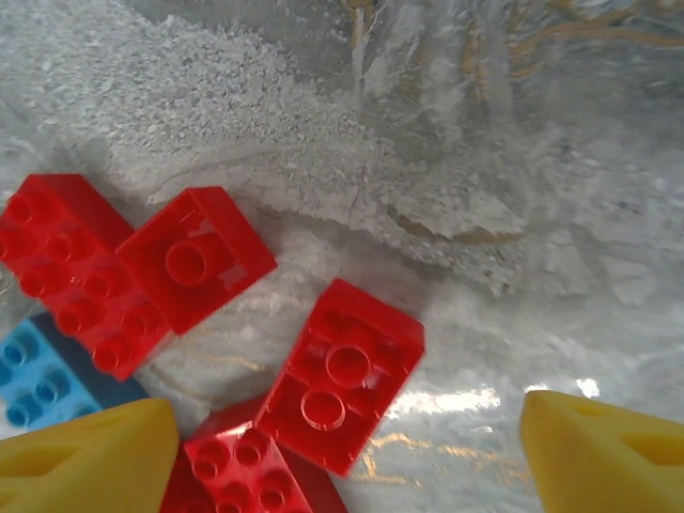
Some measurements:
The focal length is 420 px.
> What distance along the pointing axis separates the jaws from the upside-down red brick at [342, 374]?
It's 0.9 inches.
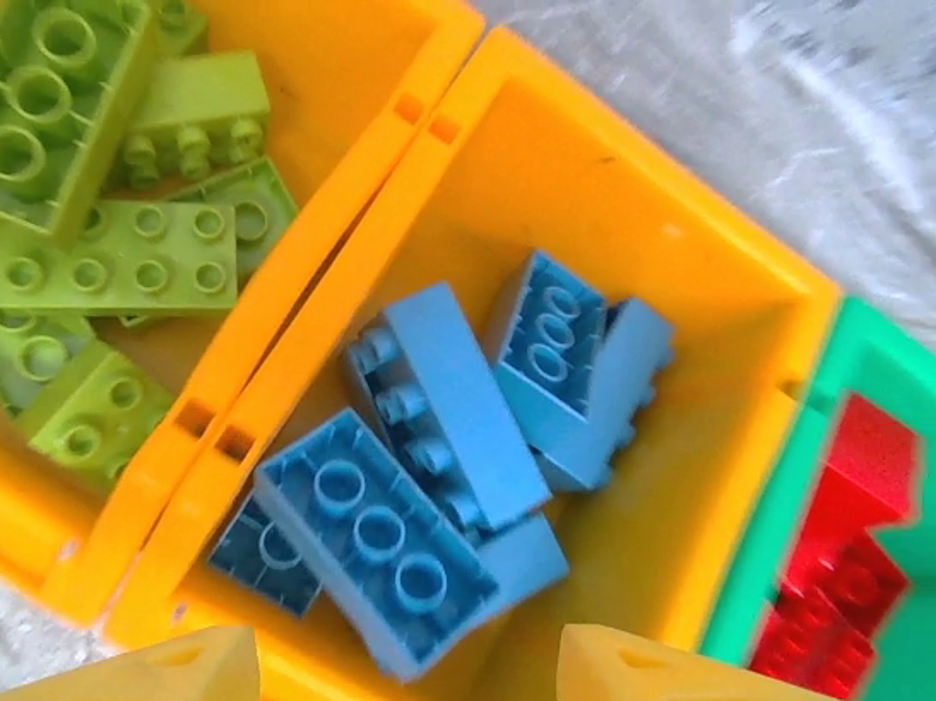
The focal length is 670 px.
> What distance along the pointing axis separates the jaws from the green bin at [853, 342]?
It's 4.1 inches.
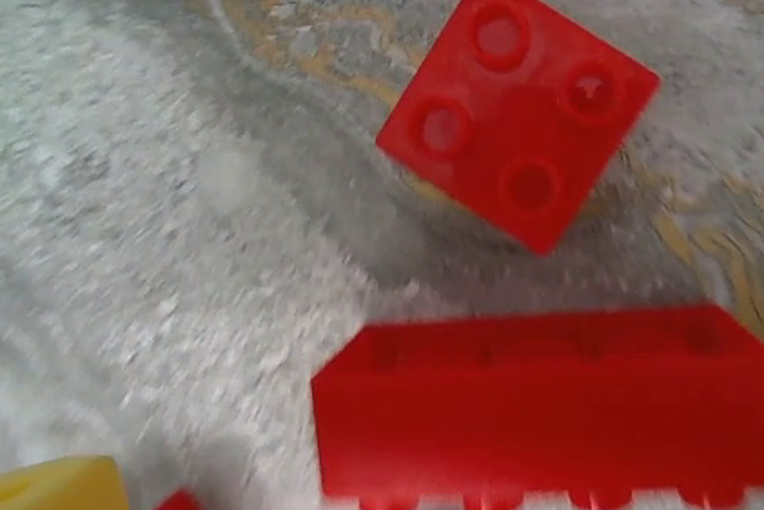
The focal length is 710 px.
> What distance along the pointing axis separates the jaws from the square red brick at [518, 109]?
It's 1.2 inches.
